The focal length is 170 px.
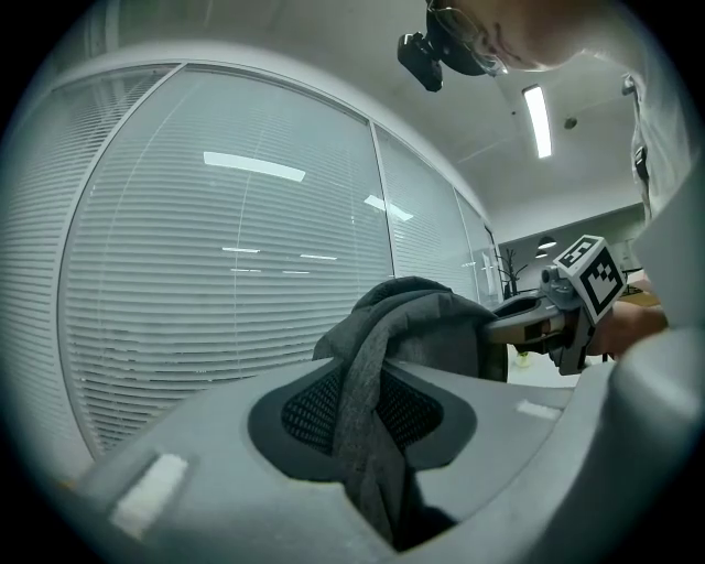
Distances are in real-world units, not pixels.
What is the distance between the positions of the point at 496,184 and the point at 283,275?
3681mm

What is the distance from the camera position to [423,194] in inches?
37.91

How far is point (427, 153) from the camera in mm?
1233

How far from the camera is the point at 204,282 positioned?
0.996 feet

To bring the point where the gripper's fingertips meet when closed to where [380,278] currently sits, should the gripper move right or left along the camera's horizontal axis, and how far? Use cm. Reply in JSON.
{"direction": "right", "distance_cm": 8.8}

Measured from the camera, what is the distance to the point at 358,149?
2.260 ft

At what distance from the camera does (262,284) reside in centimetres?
38.5

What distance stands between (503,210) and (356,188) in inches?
138.30

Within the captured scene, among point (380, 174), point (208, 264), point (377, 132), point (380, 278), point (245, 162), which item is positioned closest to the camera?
point (208, 264)

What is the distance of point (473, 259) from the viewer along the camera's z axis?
4.357 ft

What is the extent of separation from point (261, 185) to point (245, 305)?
0.344m

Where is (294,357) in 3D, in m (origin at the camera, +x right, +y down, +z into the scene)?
(-0.158, 0.203, 0.399)

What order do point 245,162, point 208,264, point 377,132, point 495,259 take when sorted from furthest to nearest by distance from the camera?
point 495,259, point 377,132, point 245,162, point 208,264

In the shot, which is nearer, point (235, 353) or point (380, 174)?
point (235, 353)

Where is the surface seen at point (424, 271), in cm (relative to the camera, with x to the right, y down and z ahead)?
(34.8, -4.4, 79.3)

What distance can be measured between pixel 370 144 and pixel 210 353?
1085 millimetres

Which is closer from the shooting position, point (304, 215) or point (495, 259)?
point (304, 215)

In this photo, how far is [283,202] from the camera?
447 millimetres

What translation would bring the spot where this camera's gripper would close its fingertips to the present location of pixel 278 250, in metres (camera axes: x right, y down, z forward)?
(-0.214, -0.133, 0.310)

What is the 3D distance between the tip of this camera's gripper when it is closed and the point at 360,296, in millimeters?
444

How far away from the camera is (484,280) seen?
1474 millimetres

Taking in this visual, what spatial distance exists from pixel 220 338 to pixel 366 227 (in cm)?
57.6

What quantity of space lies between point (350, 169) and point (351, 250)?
0.379 meters

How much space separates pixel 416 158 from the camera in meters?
1.052

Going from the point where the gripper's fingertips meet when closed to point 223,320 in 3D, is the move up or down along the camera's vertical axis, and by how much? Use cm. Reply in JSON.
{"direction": "down", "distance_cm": 3.8}

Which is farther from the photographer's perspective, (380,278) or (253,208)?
(380,278)

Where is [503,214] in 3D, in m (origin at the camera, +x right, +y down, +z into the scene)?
(2.863, -1.272, 2.438)
